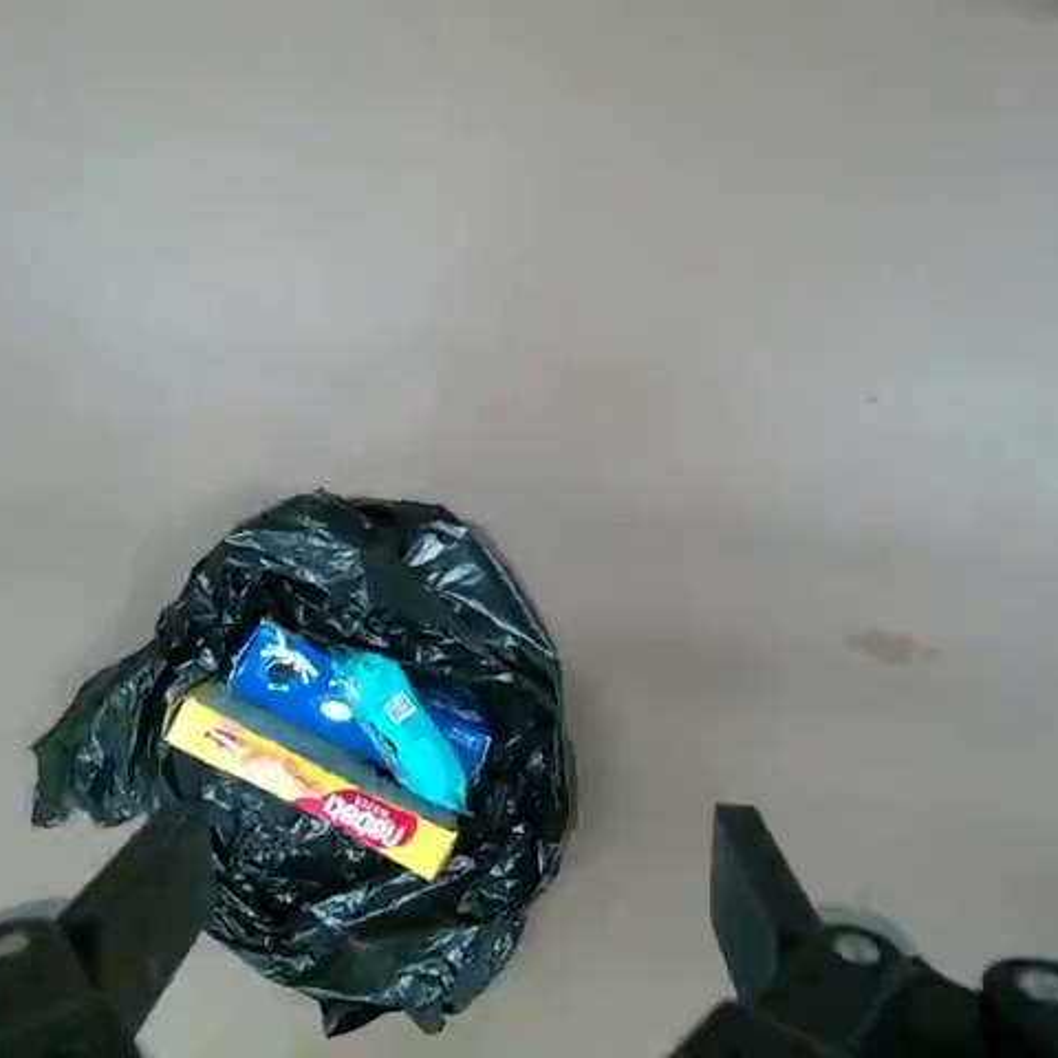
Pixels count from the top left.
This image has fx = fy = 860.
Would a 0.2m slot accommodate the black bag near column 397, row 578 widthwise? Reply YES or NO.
NO.
